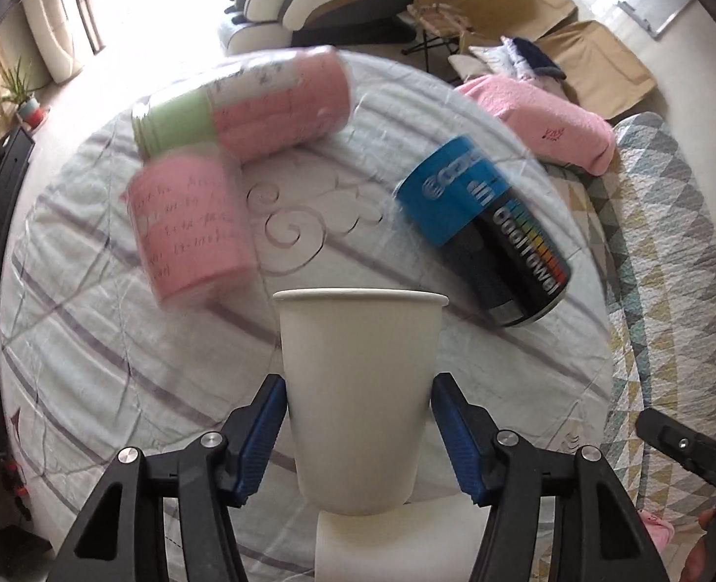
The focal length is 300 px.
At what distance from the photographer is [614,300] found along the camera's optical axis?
0.732 m

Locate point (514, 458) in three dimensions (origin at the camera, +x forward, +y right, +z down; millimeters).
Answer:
(63, 42, 44)

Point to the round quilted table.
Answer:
(94, 352)

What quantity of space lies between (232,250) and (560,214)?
0.285 meters

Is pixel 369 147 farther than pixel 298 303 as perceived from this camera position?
Yes

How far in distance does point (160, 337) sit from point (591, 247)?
3.482ft

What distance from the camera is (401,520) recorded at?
11.9 centimetres

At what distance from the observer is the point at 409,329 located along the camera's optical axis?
96 millimetres

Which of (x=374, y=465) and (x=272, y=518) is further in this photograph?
(x=272, y=518)

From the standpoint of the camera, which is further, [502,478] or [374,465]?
[374,465]

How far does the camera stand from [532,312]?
0.493 ft

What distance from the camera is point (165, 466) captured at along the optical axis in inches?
2.45

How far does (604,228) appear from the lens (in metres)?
0.802

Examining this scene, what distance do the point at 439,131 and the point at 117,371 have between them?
29.9 centimetres

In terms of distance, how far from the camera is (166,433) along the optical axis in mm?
133

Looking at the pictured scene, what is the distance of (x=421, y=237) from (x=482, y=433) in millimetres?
145

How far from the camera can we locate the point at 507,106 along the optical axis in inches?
21.80

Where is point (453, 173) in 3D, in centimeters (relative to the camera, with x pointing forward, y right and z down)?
(15.0, 5.2, -6.4)

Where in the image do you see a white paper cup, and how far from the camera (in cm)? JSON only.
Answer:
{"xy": [359, 395], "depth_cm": 9.4}
